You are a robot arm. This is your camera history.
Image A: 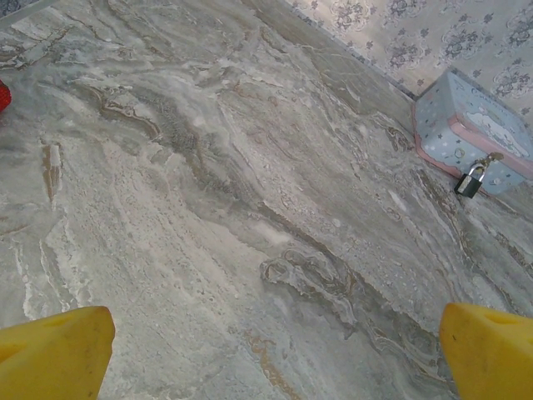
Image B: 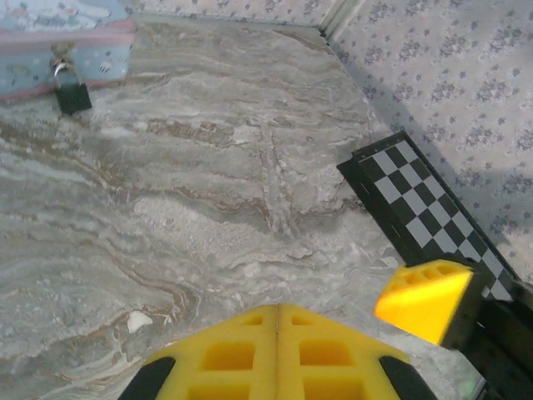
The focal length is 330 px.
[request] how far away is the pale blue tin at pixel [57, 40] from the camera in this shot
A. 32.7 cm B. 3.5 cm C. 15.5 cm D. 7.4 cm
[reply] A
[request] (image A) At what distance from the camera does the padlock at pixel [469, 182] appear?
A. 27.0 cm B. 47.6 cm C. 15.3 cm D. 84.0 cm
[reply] B
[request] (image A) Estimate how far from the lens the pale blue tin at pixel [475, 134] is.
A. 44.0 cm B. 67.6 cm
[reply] A
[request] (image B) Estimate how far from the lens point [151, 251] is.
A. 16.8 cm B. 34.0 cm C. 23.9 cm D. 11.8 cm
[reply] B
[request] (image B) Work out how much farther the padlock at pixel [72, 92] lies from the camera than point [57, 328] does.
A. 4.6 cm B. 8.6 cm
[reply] B
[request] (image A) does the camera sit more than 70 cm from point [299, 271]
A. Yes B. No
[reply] B
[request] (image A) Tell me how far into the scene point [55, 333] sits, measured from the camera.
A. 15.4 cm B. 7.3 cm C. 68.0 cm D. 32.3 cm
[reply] B
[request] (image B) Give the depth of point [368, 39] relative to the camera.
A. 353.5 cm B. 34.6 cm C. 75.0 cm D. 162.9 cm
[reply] C
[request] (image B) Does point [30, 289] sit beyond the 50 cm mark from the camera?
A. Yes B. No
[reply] B
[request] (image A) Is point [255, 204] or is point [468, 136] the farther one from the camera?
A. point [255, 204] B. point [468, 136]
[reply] B
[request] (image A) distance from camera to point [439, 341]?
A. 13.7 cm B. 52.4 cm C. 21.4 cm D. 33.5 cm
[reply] D
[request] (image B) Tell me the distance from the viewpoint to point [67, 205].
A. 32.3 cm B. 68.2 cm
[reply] A
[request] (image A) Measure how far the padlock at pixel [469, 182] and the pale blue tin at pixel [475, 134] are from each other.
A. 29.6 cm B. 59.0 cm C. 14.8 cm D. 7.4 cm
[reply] D
